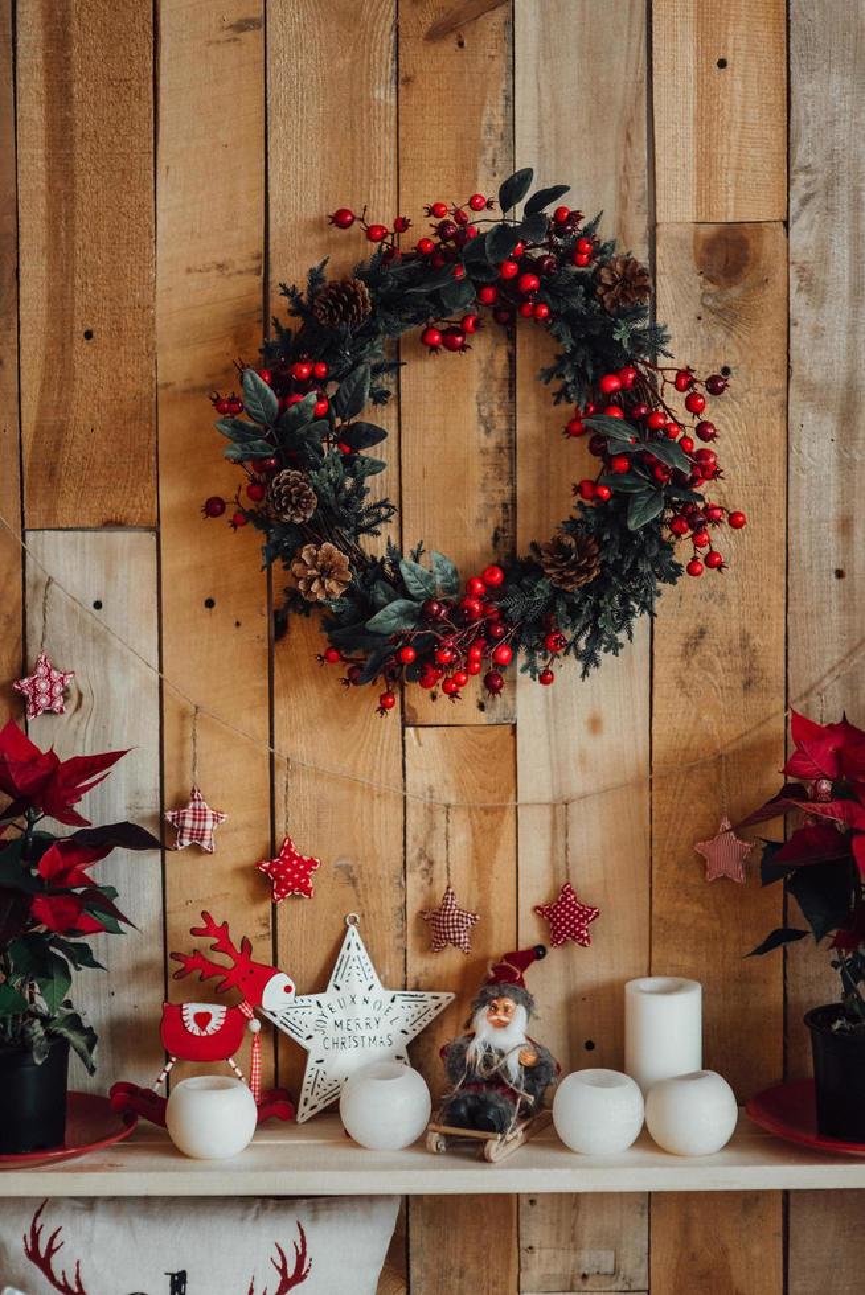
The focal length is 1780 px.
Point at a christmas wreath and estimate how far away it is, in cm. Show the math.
Pixel: (585, 375)
Edges: (359, 681), (581, 213)
Size in the image = sqrt((581 - 359)**2 + (681 - 213)**2) = 518 px
Physical size ~ 41.3 cm
Distance from the camera = focal length * physical size / size in the image = 1780 * 41.3 / 518 = 141.9 cm
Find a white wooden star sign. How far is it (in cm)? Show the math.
Pixel: (351, 1022)
Edges: (298, 1122), (382, 987)
Size in the image = sqrt((382 - 298)**2 + (1122 - 987)**2) = 159 px
Physical size ~ 13.1 cm
Distance from the camera = focal length * physical size / size in the image = 1780 * 13.1 / 159 = 146.7 cm
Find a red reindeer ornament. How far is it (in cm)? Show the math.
Pixel: (217, 1023)
Edges: (162, 1123), (251, 946)
Size in the image = sqrt((251 - 162)**2 + (1123 - 946)**2) = 198 px
Physical size ~ 15.9 cm
Distance from the camera = focal length * physical size / size in the image = 1780 * 15.9 / 198 = 142.9 cm
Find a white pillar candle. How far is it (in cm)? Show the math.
Pixel: (661, 1028)
Edges: (644, 1094), (668, 975)
Size in the image = sqrt((668 - 644)**2 + (1094 - 975)**2) = 121 px
Physical size ~ 9.7 cm
Distance from the camera = focal length * physical size / size in the image = 1780 * 9.7 / 121 = 142.7 cm
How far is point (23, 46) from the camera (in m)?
1.47
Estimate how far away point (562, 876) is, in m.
1.49
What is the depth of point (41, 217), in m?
1.47
